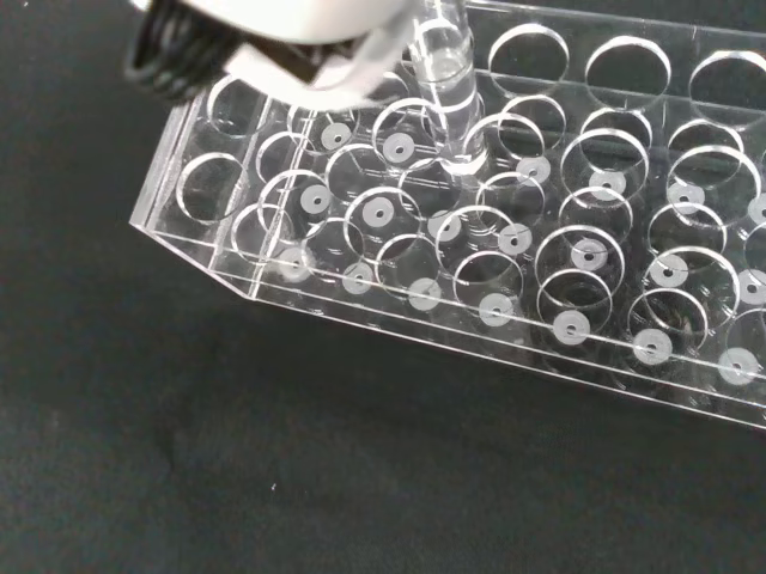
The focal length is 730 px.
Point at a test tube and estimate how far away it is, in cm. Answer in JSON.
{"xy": [443, 47], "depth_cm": 18.8}
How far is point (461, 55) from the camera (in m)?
0.193
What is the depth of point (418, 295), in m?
0.242
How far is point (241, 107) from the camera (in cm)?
21.5
